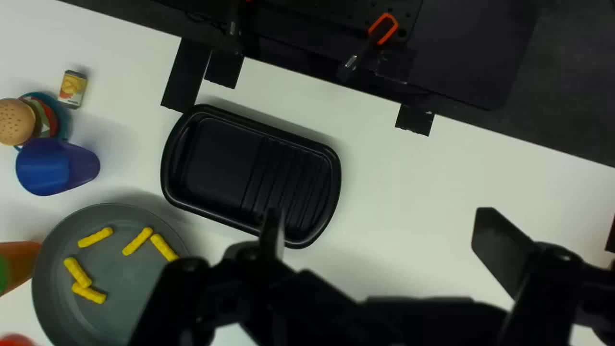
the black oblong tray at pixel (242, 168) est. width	15.4 centimeters
